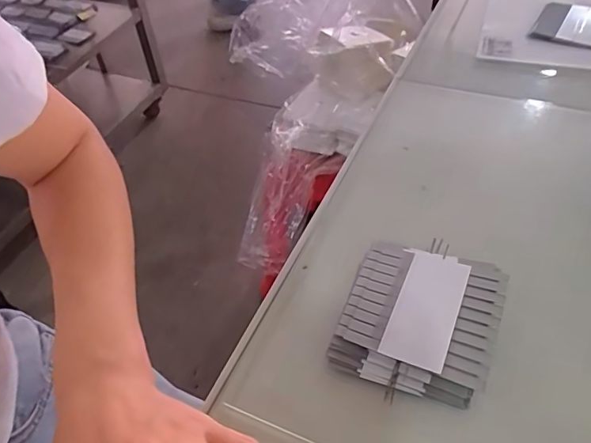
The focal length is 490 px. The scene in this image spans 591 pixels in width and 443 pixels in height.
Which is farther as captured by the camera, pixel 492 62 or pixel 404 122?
pixel 492 62

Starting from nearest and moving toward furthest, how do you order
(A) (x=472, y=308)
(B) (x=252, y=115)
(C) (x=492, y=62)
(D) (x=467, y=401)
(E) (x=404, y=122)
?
(D) (x=467, y=401), (A) (x=472, y=308), (E) (x=404, y=122), (C) (x=492, y=62), (B) (x=252, y=115)

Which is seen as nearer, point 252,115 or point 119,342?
point 119,342

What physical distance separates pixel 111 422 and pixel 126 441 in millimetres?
17

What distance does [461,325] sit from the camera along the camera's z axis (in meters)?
0.286

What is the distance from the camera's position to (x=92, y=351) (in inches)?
10.82

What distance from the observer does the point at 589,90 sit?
439 mm

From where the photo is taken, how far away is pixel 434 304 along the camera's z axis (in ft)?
0.968

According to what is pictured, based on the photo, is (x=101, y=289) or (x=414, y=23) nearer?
(x=101, y=289)

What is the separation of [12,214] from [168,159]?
71.3cm

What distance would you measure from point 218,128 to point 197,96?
0.209 metres

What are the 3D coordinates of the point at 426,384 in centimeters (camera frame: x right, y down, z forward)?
(7.1, 8.9, 27.1)

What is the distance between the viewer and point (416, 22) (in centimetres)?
87.4

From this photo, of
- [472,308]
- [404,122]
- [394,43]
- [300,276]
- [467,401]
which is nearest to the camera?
[467,401]

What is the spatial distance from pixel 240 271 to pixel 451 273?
1029 mm

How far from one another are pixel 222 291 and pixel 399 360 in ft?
3.465

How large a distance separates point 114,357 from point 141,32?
1609 mm

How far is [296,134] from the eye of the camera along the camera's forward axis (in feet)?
2.523

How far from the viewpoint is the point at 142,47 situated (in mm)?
1691

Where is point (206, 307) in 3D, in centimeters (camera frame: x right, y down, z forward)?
(-23.3, 22.5, 128.4)

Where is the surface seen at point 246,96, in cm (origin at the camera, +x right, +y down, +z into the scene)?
(-18.9, -48.2, 188.5)

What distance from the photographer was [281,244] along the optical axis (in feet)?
2.516

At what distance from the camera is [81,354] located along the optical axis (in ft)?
0.899
